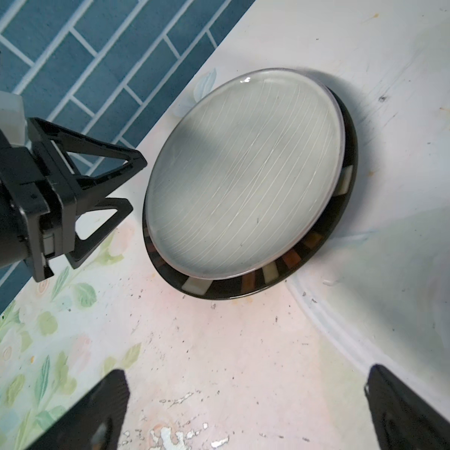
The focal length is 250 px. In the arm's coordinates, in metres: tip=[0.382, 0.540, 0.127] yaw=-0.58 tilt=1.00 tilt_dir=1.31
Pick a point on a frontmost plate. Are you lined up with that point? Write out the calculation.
Frontmost plate: at (230, 288)
Where the gripper would land, going straight down: (307, 375)
Offset right in the image ≈ -0.048 m
Offset up in the image ≈ 0.058 m
Image right, in the arm's axes = (cos(yaw), sin(yaw)) = (cos(-0.58), sin(-0.58)) = (0.836, -0.548)
Image up, in the arm's axes = (-sin(yaw), cos(yaw)) = (0.548, 0.836)
Move = offset right · image right + offset up · image up = -0.048 · (0.836, -0.548) + 0.058 · (0.548, 0.836) = (-0.008, 0.075) m
Goal = tip + move = (0.382, 0.540) + (-0.008, 0.075) = (0.374, 0.615) m
Length of the move = √((-0.008)² + 0.075²) = 0.075 m
Lined up (within 0.02 m)? 0.075 ≥ 0.02, so no
